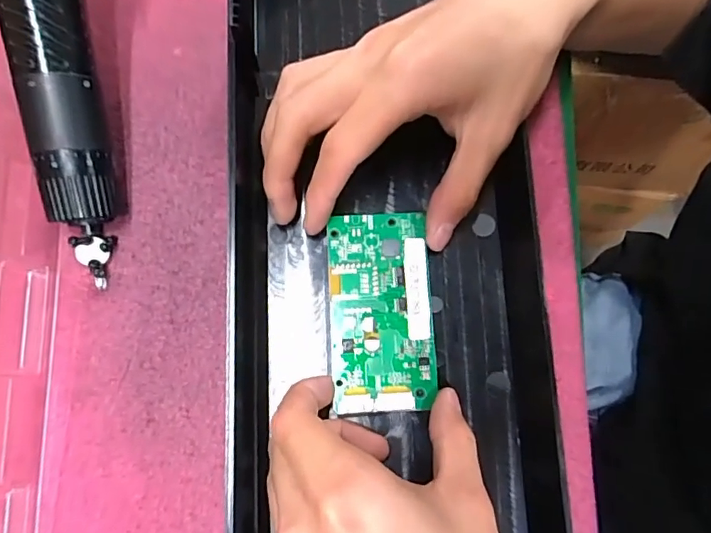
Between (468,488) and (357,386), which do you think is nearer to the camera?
(468,488)

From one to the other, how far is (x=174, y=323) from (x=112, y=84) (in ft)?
0.437

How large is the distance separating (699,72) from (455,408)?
0.834ft

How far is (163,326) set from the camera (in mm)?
252

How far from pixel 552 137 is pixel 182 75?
199mm

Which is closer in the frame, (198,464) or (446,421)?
(446,421)

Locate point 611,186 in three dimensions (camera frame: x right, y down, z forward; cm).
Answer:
(40.6, -12.3, 80.4)

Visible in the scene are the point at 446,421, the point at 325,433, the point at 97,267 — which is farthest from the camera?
the point at 97,267

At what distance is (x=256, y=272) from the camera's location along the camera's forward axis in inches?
10.12

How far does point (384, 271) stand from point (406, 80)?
8.4cm

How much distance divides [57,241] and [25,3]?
0.337 ft

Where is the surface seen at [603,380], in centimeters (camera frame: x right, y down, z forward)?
(19.8, 9.2, 39.2)

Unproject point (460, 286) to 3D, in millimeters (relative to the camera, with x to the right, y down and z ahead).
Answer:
(52, 11, 250)

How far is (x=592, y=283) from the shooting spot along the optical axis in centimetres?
45.3

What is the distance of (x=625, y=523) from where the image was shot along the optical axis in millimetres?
353

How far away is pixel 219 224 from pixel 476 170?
0.129 meters

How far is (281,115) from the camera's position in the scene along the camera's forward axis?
23.4cm

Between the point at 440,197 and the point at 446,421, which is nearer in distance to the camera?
the point at 446,421

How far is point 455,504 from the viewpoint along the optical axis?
0.174 meters

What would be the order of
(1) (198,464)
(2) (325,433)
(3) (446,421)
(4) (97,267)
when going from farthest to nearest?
(4) (97,267) > (1) (198,464) > (3) (446,421) > (2) (325,433)

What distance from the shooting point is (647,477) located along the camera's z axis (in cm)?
35.8

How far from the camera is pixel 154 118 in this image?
0.927 feet

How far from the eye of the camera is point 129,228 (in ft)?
0.876
